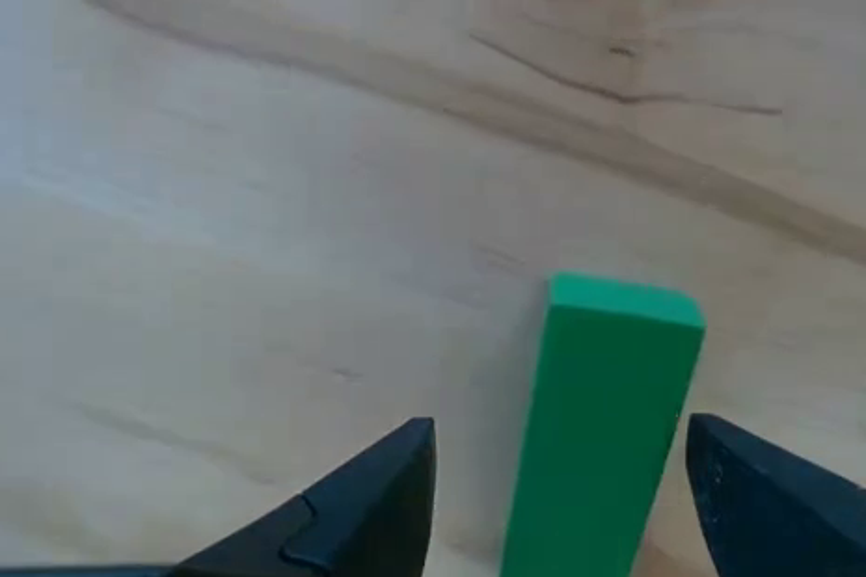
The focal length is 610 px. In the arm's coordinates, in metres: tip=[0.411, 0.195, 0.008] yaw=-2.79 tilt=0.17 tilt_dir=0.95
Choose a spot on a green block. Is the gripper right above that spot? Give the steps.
Green block: at (624, 328)
Where the gripper would land: (567, 438)
Gap right in the image ≈ 0.008 m
Gap up in the image ≈ 0.025 m
Image right, in the arm's axes = (cos(yaw), sin(yaw)) = (cos(-2.79), sin(-2.79)) = (-0.939, -0.344)
Image up, in the arm's axes = (-sin(yaw), cos(yaw)) = (0.344, -0.939)
Move = gap right × image right + gap up × image up = 0.008 × (-0.939, -0.344) + 0.025 × (0.344, -0.939) = (0.001, -0.026) m
New position = tip + move = (0.411, 0.195) + (0.001, -0.026) = (0.412, 0.169) m
Distance to move = √(0.001² + (-0.026)²) = 0.026 m
Lined up (within 0.02 m)? 0.026 ≥ 0.02, so no
